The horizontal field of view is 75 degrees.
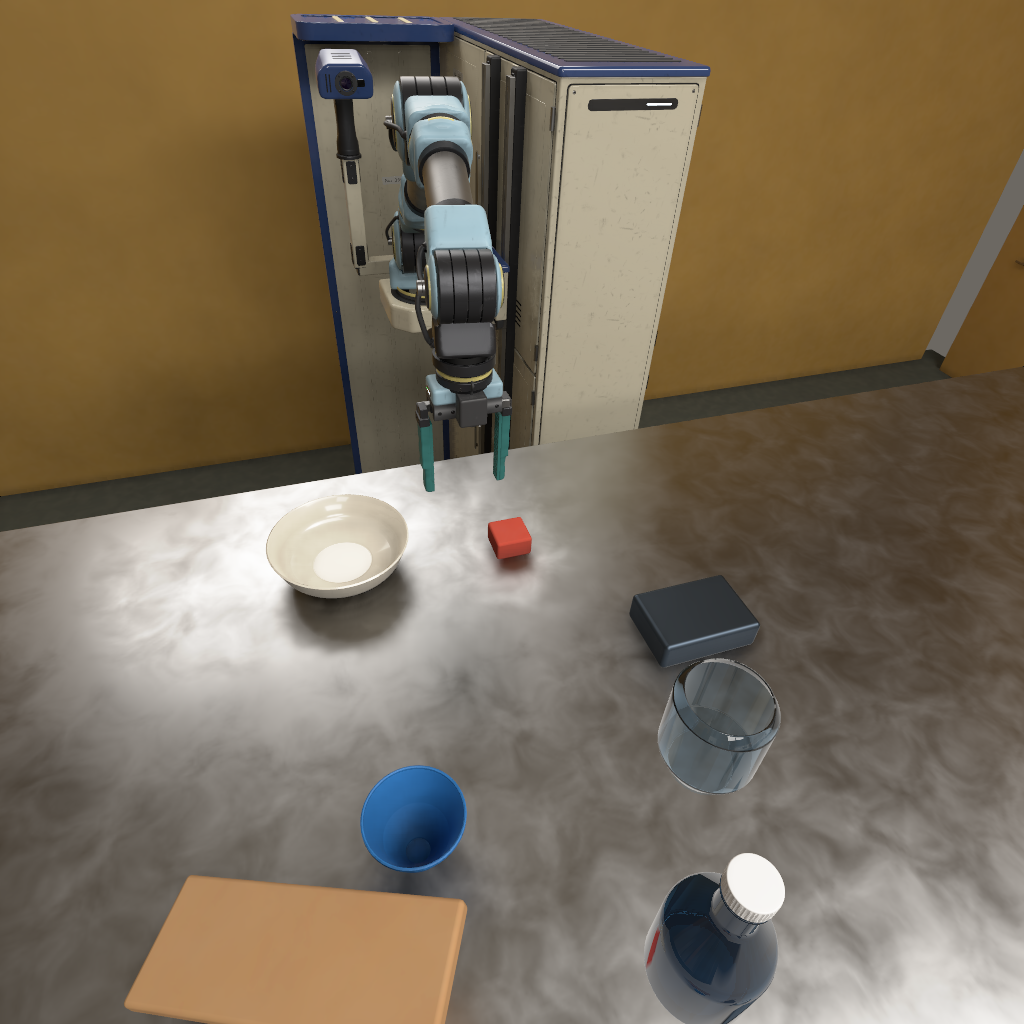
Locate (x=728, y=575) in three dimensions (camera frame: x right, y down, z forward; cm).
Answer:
(29.6, 8.7, 90.3)

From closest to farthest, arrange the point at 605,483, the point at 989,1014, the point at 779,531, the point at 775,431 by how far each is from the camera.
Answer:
the point at 989,1014, the point at 779,531, the point at 605,483, the point at 775,431

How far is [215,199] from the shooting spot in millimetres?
2022

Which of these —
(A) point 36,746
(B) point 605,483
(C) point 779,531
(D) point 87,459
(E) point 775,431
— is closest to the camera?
(A) point 36,746

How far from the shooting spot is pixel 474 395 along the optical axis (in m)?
0.725

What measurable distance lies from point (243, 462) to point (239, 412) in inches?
8.64

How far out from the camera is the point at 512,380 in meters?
1.449

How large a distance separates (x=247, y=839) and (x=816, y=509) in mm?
878

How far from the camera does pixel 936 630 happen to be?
0.843m

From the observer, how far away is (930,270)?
3.147 m

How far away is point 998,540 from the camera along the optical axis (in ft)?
3.218

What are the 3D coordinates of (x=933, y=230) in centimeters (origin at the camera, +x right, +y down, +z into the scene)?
(191.3, -127.8, 299.8)

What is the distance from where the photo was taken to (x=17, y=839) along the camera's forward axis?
1.993ft

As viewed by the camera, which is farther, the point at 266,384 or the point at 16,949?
the point at 266,384

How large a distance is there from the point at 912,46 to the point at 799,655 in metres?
2.721

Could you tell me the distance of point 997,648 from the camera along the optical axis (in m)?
0.825

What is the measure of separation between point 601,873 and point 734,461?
2.341ft

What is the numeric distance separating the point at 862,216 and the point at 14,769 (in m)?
3.315

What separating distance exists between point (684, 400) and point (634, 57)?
2138 millimetres

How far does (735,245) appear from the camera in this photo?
8.907 ft

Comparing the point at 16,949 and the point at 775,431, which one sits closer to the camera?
the point at 16,949

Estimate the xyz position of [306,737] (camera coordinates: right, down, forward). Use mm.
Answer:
(-217, 238, 696)

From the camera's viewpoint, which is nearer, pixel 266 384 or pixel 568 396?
pixel 568 396
